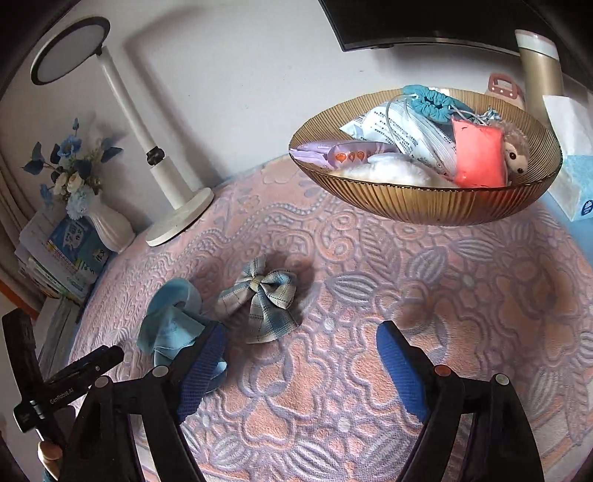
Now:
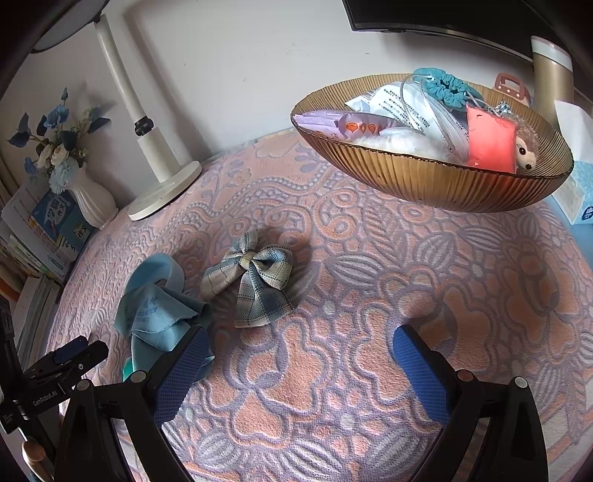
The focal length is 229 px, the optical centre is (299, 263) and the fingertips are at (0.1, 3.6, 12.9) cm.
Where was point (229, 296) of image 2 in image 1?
[241, 316]
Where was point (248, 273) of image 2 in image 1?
[257, 295]
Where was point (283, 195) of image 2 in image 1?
[288, 220]
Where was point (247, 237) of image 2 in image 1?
[256, 262]
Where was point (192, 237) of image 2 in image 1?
[207, 262]
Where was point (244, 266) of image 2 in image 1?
[253, 288]
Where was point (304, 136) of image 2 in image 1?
[300, 168]
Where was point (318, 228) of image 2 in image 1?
[320, 251]
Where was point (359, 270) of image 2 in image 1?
[356, 288]
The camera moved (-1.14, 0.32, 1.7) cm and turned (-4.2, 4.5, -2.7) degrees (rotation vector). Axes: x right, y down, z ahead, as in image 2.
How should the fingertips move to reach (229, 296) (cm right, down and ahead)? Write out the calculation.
Match in image 1: (241, 316)
Lens distortion: small
Without the rotation = (241, 316) rotated by (4.2, -4.5, 2.7) degrees = (220, 296)
Disparity in x = 220 − 229 = -9 px, too small to triangulate
Estimated depth ≈ 16.0 cm
Right of the camera = (x − centre x) × depth ÷ focal length = (229 − 299) × 16.0 ÷ 229 = -4.9 cm
Down from the camera = (y − centre y) × depth ÷ focal length = (296 − 263) × 16.0 ÷ 229 = 2.3 cm
From the fingertips = (right, down, depth) − fingertips = (-4.9, 2.3, 16.0) − (0.1, 3.6, 12.9) = (-5.0, -1.3, 3.1) cm
Between the fingers? no
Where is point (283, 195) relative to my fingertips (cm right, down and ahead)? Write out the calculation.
Match in image 1: (288, 220)
Lens distortion: too large to triangulate
Estimated depth ≈ 21.6 cm
Right of the camera ≈ -1.5 cm
Down from the camera ≈ -6.6 cm
From the fingertips = (right, down, depth) − fingertips = (-1.5, -6.6, 21.6) − (0.1, 3.6, 12.9) = (-1.6, -10.2, 8.7) cm
Between the fingers? no
